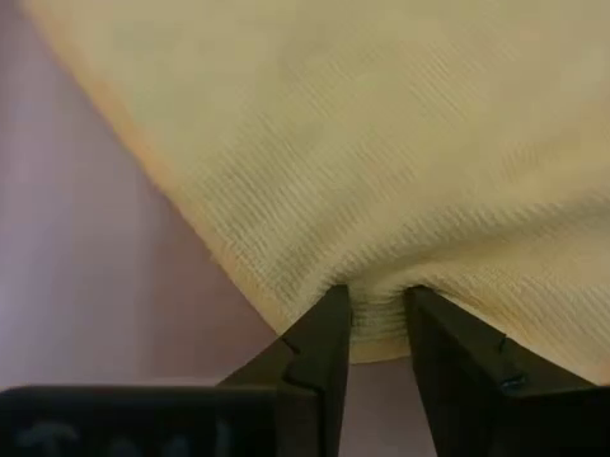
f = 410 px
Measured from the camera, the cloth at (x=374, y=311) is 3.9 inches away.
Point (x=511, y=102) is at a depth of 4.1 inches.
Taking depth into account, point (x=493, y=41) and the cloth at (x=374, y=311) are 3.1 inches apart.
